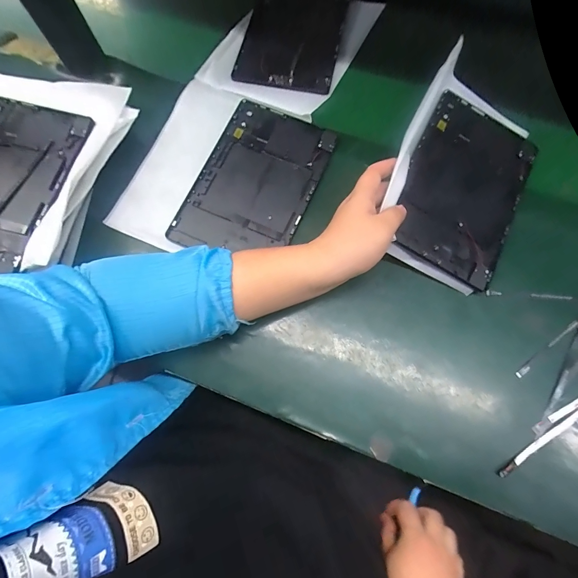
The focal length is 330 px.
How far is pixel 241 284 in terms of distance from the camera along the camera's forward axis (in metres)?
0.352

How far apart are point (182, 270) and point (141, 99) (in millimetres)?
307

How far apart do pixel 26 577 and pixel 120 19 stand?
2.427 ft

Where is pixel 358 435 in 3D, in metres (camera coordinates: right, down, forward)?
(0.078, 0.165, 0.377)

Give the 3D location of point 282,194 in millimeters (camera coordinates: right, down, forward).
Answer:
(-9, -126, 447)

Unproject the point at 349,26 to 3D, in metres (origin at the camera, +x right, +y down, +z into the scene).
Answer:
(0.099, -0.431, 0.551)

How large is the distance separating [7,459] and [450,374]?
0.412m

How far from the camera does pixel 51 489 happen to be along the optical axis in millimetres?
181

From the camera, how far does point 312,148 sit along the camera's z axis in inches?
18.51

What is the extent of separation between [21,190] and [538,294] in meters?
0.658

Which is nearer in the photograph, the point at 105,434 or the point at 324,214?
the point at 105,434

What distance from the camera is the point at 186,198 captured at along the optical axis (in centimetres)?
45.0

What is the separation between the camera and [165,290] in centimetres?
34.6

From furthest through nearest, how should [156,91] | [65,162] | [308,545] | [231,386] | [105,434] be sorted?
[156,91] > [65,162] > [231,386] > [308,545] > [105,434]

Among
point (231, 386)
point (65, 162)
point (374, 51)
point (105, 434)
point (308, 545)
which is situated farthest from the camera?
point (374, 51)

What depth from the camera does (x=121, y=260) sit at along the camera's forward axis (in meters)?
0.364

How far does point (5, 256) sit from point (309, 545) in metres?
0.458

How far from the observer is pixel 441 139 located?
449mm

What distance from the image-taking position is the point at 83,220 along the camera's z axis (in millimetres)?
424

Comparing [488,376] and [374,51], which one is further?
[374,51]

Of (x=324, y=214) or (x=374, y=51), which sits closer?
(x=324, y=214)

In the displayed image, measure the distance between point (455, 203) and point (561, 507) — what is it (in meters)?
0.357

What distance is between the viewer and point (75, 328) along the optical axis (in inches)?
11.42
